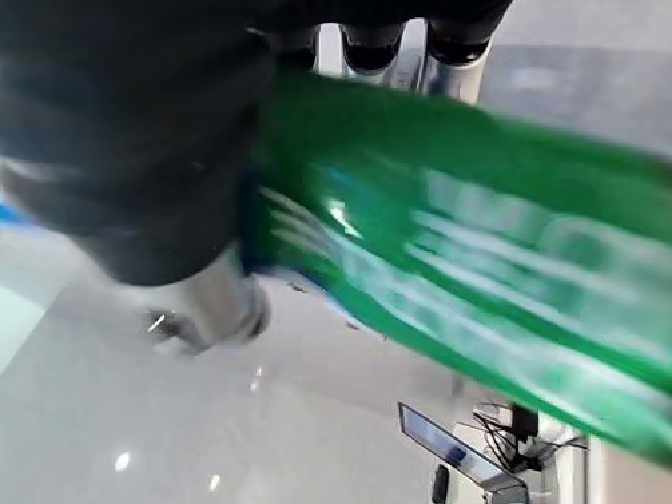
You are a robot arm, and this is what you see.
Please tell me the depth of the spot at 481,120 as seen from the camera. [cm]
approximately 8.1 cm
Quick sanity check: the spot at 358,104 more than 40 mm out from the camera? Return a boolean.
true
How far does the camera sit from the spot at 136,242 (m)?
approximately 0.070 m
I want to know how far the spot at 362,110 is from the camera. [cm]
approximately 9.0 cm
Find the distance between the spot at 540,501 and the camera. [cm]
approximately 73.7 cm
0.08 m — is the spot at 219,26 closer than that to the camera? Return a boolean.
true
